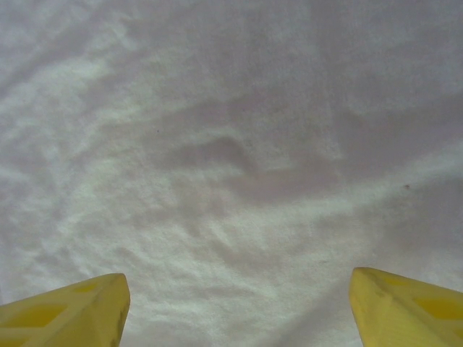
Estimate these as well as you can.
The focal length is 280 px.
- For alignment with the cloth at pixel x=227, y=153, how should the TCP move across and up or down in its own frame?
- Go 0.4 cm to the left and 2.7 cm up.
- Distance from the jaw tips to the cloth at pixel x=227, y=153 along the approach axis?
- 5.0 cm from the fingertips.
